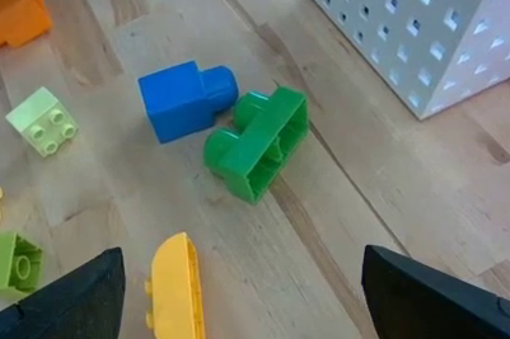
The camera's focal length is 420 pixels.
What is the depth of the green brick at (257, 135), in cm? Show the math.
Physical span: about 6.6 cm
Opposite edges: (225, 180), (292, 89)
Span in pixels = sqrt((292 - 225)^2 + (180 - 89)^2) = 113 px
Depth = focal length * physical span / span in pixels = 420 * 6.6 / 113 = 24.5 cm
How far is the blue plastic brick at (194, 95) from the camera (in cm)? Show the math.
Physical span: about 5.8 cm
Opposite edges: (146, 112), (235, 82)
Span in pixels = sqrt((235 - 146)^2 + (112 - 82)^2) = 94 px
Depth = focal length * physical span / span in pixels = 420 * 5.8 / 94 = 25.9 cm
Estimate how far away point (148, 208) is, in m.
0.257
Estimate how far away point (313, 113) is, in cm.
26.9
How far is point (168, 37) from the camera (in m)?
0.316
